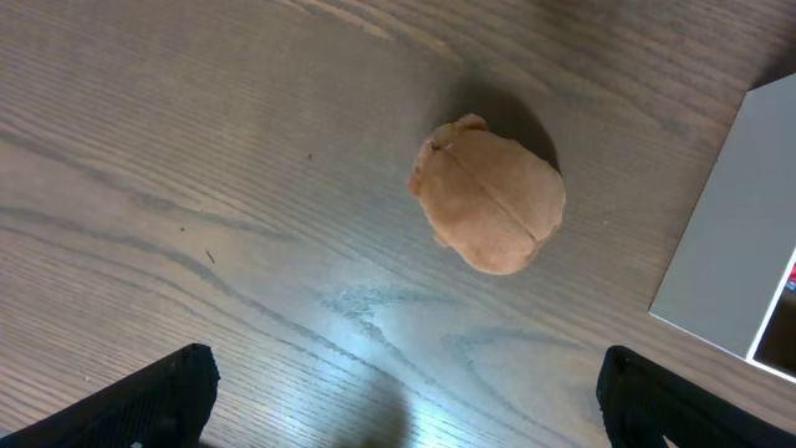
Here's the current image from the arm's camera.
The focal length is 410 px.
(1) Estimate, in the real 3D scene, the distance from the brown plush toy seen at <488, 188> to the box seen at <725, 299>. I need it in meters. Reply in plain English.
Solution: 0.158 m or so.
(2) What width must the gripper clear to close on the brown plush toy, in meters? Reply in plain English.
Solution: 0.104 m
